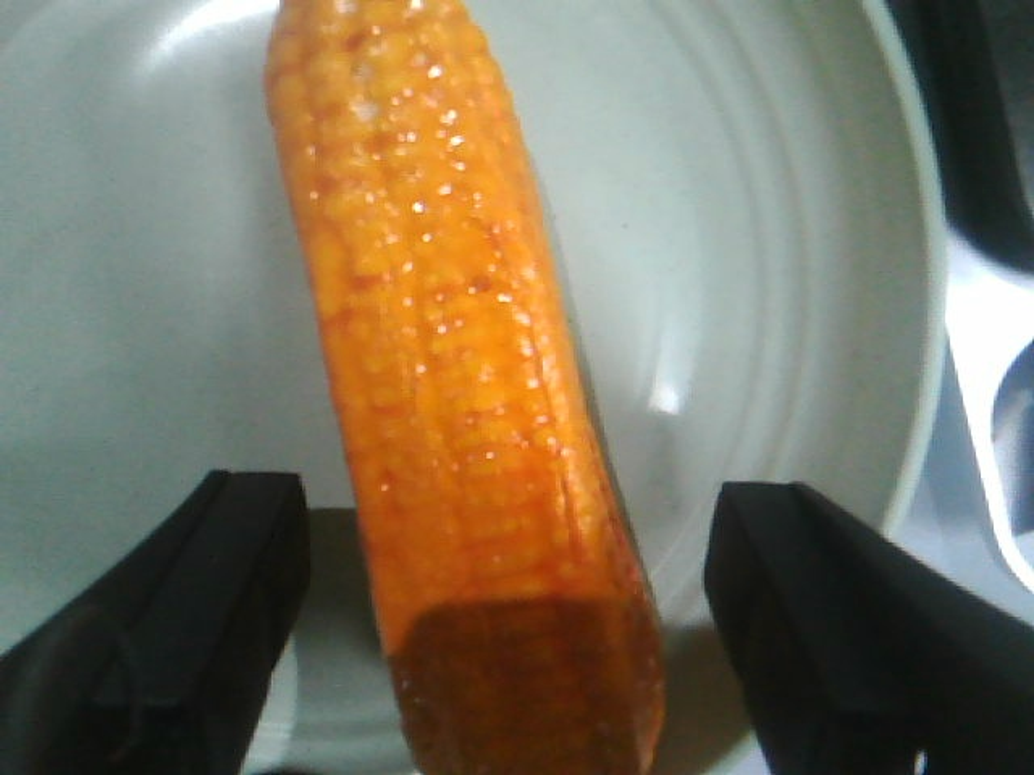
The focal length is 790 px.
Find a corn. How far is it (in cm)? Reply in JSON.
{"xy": [514, 606], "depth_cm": 9.6}
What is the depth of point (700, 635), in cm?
13.6
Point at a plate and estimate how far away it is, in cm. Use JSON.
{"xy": [734, 162], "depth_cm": 13.9}
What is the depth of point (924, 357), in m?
0.125
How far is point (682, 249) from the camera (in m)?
0.141
